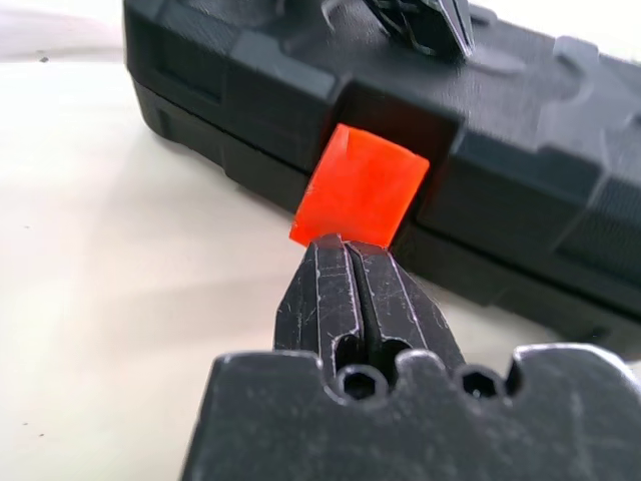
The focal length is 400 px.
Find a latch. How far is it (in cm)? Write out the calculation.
Position in the image: (363, 188)
Edges: (311, 176), (401, 219)
Size in the image = √((401 - 311)² + (219 - 176)²) = 100 px
Real size ≈ 2.6 cm
Depth = focal length × real size / size in the image = 400 × 2.6 / 100 = 10.4 cm
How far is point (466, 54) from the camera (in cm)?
13.9
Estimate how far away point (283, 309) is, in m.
0.07
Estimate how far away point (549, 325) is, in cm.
13.5
